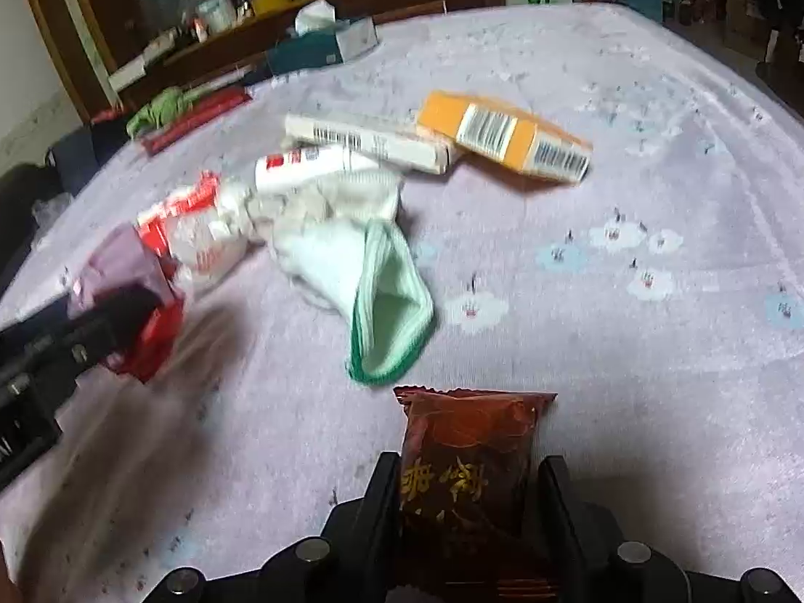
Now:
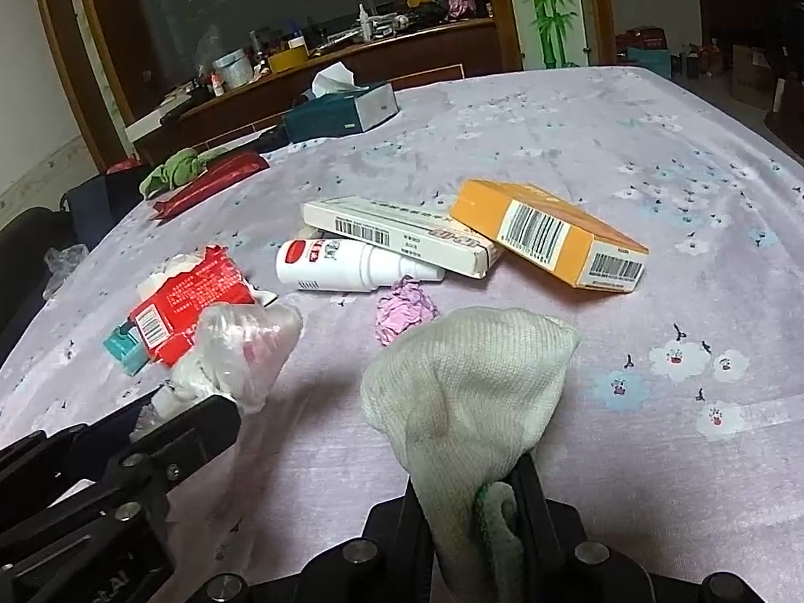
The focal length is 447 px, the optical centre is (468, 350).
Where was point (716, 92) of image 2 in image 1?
[706, 38]
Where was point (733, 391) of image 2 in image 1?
[665, 262]
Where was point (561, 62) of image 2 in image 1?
[544, 0]
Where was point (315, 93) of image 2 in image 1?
[298, 30]
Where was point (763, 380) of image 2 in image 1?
[696, 255]
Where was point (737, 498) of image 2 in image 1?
[665, 347]
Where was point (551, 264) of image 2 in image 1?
[501, 154]
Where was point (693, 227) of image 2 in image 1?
[645, 135]
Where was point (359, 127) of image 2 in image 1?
[339, 58]
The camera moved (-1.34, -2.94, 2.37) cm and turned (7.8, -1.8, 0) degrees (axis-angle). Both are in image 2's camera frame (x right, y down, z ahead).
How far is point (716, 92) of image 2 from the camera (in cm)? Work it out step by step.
Match in image 1: (706, 38)
Lens distortion: too large to triangulate
Estimated depth: about 278.9 cm
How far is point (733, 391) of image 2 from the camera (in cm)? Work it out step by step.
Match in image 1: (665, 262)
Lens distortion: too large to triangulate
Estimated depth: about 15.0 cm
